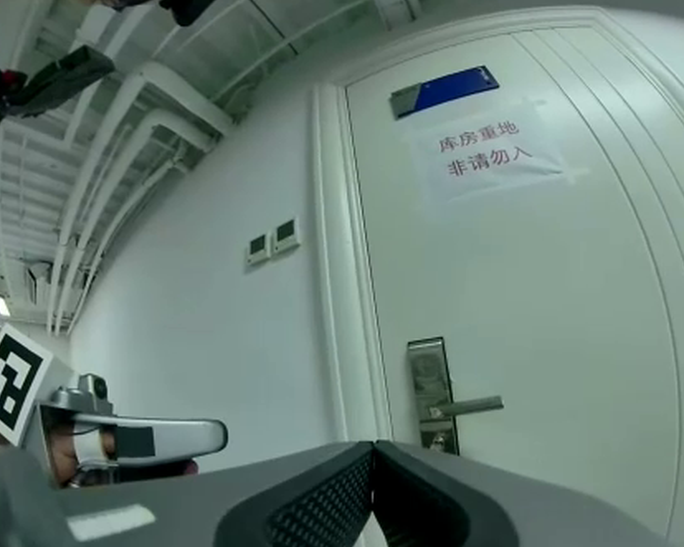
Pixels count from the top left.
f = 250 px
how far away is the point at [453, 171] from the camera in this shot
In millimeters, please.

Approximately 508 mm.

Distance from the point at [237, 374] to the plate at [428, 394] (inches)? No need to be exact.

Just about 22 in.

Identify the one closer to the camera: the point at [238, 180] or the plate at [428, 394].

The plate at [428, 394] is closer.

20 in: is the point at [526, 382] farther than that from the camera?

nope

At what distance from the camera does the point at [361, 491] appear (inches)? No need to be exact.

It's about 3 in away.

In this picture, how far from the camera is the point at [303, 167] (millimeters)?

Roughly 751 mm.

